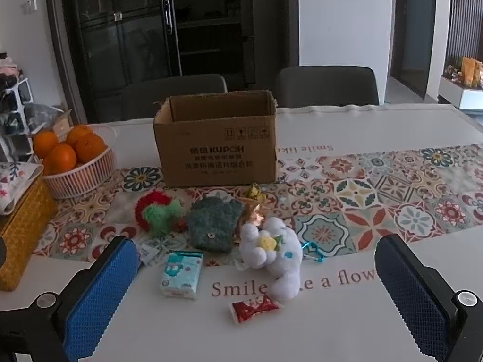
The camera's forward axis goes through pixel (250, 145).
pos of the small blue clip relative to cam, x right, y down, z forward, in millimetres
92, 154, 441
